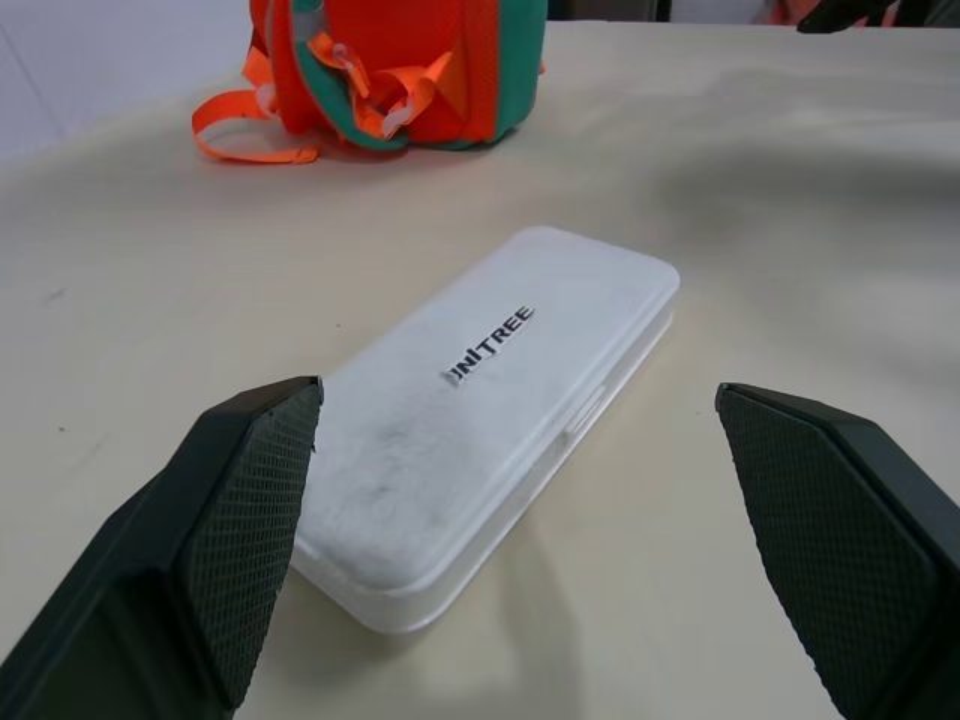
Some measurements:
The span of the white box from edge to edge is 0.075 meters.
